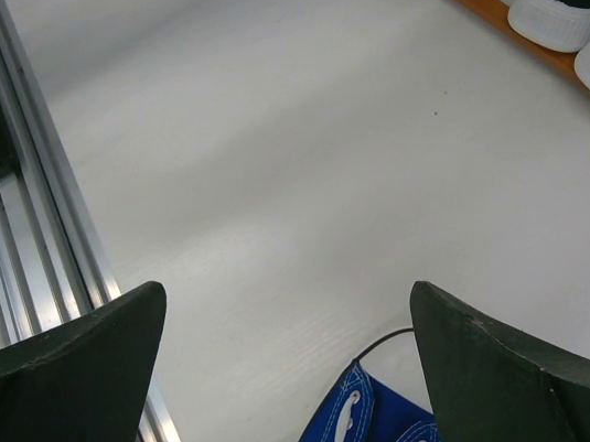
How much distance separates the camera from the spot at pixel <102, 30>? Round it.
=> From the viewpoint of this photo, the spot at pixel <102, 30> is 21 in away.
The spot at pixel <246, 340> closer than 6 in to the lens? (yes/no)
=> no
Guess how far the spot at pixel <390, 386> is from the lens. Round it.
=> The camera is separated from the spot at pixel <390, 386> by 11 in.
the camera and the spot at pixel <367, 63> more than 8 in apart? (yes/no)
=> yes
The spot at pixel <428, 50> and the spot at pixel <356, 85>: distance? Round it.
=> In the real scene, the spot at pixel <428, 50> and the spot at pixel <356, 85> are separated by 3 in, point to point.
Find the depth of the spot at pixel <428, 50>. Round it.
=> The range from the camera to the spot at pixel <428, 50> is 17 in.
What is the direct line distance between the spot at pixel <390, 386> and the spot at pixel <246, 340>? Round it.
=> Measured in 3D, the distance from the spot at pixel <390, 386> to the spot at pixel <246, 340> is 5 in.
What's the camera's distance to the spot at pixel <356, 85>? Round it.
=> The camera is separated from the spot at pixel <356, 85> by 17 in.
